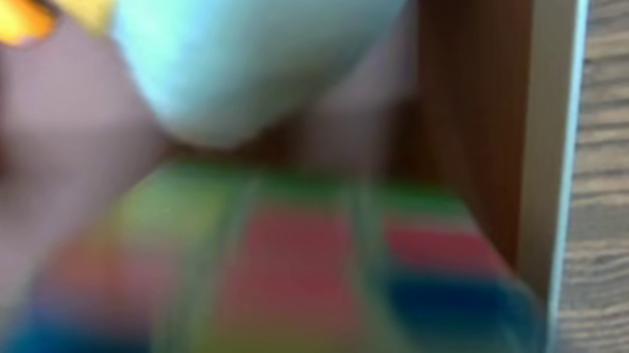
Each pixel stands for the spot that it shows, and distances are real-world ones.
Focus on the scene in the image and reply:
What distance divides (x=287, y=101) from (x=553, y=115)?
5.2cm

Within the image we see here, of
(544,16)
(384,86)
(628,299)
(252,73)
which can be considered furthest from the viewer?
(628,299)

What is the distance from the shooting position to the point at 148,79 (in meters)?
0.112

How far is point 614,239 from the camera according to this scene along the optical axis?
19.0 cm

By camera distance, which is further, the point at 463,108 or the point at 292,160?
the point at 292,160

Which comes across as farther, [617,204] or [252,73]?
[617,204]

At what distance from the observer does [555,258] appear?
9.4 centimetres

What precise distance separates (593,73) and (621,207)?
1.78 inches

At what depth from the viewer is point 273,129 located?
0.569 ft

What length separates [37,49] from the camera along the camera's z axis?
0.533 feet

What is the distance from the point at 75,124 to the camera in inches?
6.71

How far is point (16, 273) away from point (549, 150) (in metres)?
0.172

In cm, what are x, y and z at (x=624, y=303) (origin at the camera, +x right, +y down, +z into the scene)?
(10.4, 4.3, 19.8)

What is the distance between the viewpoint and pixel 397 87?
17.0cm

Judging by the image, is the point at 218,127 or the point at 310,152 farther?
the point at 310,152

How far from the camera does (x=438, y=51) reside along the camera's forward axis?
148 mm

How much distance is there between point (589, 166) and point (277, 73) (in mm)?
119

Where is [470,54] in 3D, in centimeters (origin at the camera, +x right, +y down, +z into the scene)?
(3.3, -2.6, 12.2)

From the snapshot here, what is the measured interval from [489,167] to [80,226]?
13.2 centimetres

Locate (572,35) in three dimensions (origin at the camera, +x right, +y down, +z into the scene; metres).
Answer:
(0.037, -0.020, 0.085)

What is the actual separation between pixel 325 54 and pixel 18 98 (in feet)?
0.358

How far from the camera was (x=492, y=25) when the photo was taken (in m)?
0.107

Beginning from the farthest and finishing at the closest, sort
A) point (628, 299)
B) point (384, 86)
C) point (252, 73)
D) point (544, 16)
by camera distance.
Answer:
1. point (628, 299)
2. point (384, 86)
3. point (252, 73)
4. point (544, 16)
